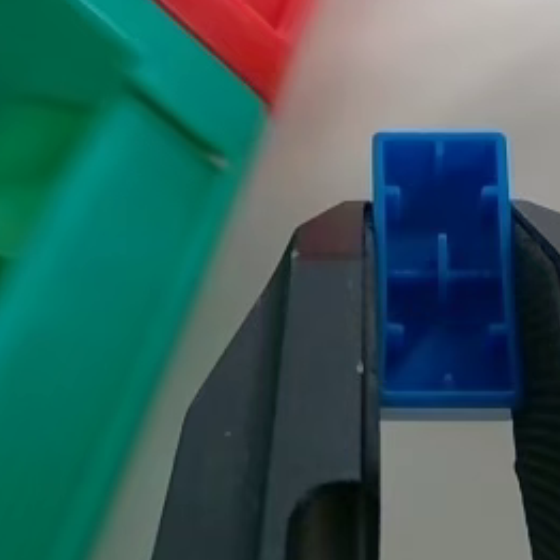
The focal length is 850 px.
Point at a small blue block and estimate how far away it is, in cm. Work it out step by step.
Position in the image: (443, 187)
Endpoints: (439, 132), (452, 410)
Size in pixels = √((452 - 439)² + (410 - 132)²) = 278 px
Actual size ≈ 3.1 cm
Depth = focal length · actual size / size in pixels = 850 · 3.1 / 278 = 9.5 cm
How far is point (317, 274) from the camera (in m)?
0.08
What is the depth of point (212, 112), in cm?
15.1
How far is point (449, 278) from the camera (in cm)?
8.9
